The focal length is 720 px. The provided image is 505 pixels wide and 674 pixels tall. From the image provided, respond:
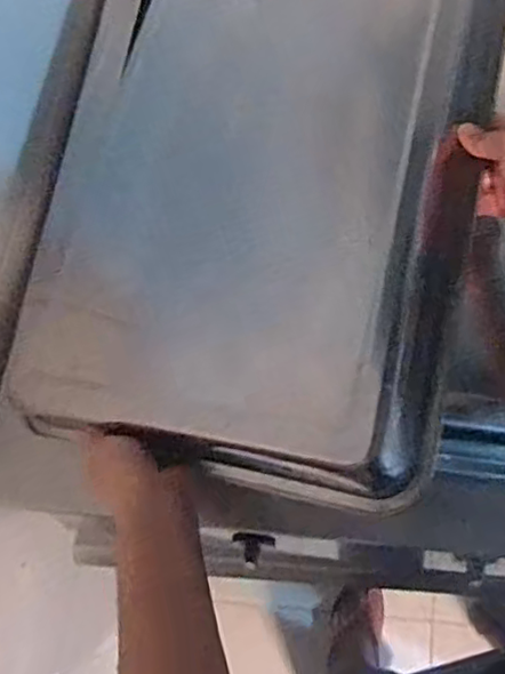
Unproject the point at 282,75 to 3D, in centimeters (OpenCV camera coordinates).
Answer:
(2.5, -21.8, 58.0)

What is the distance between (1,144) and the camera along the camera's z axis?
761 millimetres

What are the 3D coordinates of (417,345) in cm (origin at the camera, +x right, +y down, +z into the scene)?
(11.8, 0.5, 50.3)

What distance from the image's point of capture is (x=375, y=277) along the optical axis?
499 mm

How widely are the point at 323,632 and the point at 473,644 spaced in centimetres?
27.1

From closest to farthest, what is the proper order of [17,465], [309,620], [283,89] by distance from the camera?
[283,89] < [17,465] < [309,620]

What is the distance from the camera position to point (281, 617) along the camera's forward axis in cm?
142.4

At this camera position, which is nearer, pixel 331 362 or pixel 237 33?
pixel 331 362

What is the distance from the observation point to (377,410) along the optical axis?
1.583ft

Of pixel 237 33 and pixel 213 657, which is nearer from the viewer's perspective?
pixel 213 657

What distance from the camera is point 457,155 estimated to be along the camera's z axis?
1.685 ft

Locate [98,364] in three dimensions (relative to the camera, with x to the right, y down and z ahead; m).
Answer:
(-0.119, 0.019, 0.614)

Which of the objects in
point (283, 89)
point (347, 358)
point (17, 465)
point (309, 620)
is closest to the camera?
point (347, 358)

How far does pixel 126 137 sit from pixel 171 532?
0.356 metres

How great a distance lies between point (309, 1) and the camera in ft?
1.919

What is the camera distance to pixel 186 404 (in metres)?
0.558

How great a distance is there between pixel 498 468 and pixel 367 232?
0.204 m

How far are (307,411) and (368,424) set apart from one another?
4.6cm

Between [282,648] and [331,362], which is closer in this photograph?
[331,362]

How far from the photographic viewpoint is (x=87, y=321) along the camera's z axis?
62.6cm

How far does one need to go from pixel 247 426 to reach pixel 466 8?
1.200ft

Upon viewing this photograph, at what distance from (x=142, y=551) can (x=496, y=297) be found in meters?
0.324

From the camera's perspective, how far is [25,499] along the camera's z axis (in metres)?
0.731
